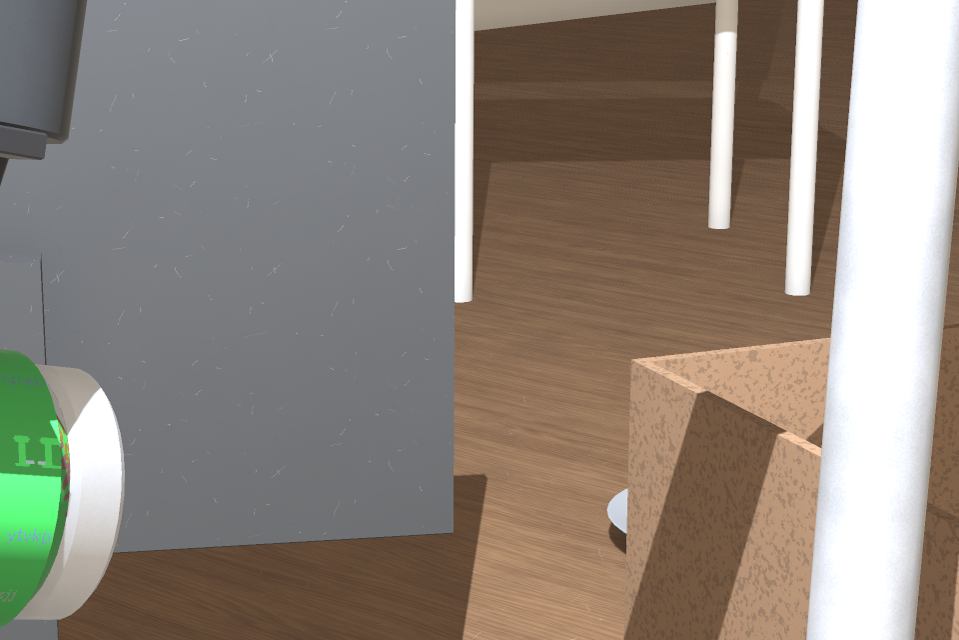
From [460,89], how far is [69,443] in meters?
1.66

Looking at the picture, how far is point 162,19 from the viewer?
106.0 centimetres

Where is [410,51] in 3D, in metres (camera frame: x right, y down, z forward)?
(-0.038, -0.146, 1.089)

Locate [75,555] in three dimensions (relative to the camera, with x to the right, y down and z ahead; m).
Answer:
(-0.099, 0.058, 0.491)

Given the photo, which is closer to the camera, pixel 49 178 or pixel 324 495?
pixel 49 178

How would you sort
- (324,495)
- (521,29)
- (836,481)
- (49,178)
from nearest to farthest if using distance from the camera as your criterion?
(836,481) < (49,178) < (324,495) < (521,29)

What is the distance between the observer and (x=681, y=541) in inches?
41.96

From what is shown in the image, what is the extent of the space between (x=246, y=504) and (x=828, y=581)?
0.45 m

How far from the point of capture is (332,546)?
144.1cm

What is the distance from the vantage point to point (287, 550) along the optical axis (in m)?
1.43

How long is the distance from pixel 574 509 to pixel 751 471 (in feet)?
1.77

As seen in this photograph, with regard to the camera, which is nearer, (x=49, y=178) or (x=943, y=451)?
(x=49, y=178)

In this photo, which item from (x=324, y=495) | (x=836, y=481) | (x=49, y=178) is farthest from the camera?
(x=324, y=495)

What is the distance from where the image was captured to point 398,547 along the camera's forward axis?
144.0 centimetres

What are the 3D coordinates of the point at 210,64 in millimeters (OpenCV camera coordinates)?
(-144, -136, 1070)

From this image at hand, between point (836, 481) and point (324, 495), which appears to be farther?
point (324, 495)

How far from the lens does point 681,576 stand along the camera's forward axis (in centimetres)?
106.9

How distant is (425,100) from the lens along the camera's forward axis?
109.7 cm

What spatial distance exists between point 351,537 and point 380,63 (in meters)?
0.27

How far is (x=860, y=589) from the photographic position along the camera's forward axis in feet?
2.50

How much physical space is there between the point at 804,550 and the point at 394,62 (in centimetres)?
34.8

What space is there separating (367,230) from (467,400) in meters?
0.71

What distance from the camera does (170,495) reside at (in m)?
1.12
